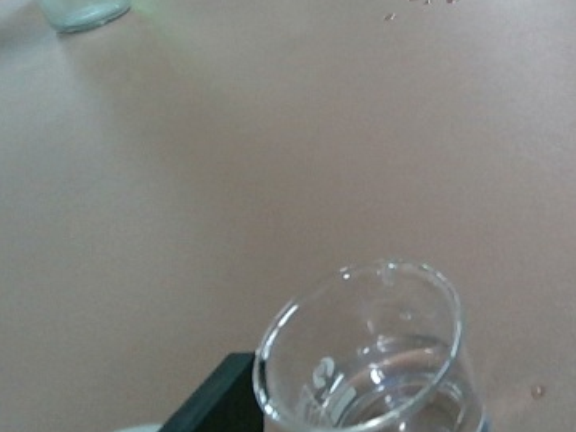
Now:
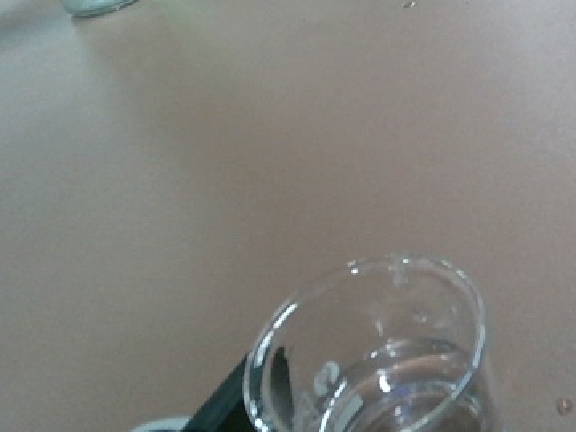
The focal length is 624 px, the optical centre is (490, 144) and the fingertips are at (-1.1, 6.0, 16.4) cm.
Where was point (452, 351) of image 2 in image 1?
[435, 345]
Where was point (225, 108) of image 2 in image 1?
[215, 122]
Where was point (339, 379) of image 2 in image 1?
[335, 373]
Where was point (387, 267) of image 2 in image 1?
[375, 271]
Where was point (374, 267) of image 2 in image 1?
[364, 272]
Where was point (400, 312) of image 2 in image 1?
[388, 311]
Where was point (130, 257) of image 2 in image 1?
[130, 267]
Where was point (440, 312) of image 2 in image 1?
[423, 310]
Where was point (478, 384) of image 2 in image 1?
[459, 373]
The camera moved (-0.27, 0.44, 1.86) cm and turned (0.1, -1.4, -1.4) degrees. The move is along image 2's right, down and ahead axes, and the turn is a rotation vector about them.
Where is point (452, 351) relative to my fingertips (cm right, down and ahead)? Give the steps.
Match in image 1: (435, 345)
Lens distortion: small
Corrected for the turn = (435, 345) rotated by (-0.1, 1.4, 1.4) degrees = (445, 345)
Shift in x = 445 - 452 = -7 px, too small to triangulate
Estimated depth: about 15.1 cm
Right of the camera = (x - centre x) * depth / focal length = (452 - 490) * 15.1 / 624 = -0.9 cm
Down from the camera = (y - centre y) * depth / focal length = (351 - 144) * 15.1 / 624 = 5.0 cm
Offset = (right, down, depth) - fingertips = (-0.9, 5.0, 15.1) - (-1.1, 6.0, 16.4) = (0.2, -1.0, -1.3) cm
Would the fingertips close on that exact spot? maybe
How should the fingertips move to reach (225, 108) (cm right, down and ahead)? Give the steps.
Match in image 1: (215, 122)
Lens distortion: small
Corrected for the turn = (215, 122) rotated by (-0.1, 1.4, 1.4) degrees = (234, 117)
Shift in x = 234 - 225 = 9 px, too small to triangulate
Estimated depth: about 35.0 cm
Right of the camera = (x - centre x) * depth / focal length = (225 - 490) * 35.0 / 624 = -14.9 cm
Down from the camera = (y - centre y) * depth / focal length = (108 - 144) * 35.0 / 624 = -2.0 cm
Offset = (right, down, depth) - fingertips = (-14.9, -2.0, 35.0) - (-1.1, 6.0, 16.4) = (-13.8, -8.0, 18.6) cm
Would the fingertips close on that exact spot? no
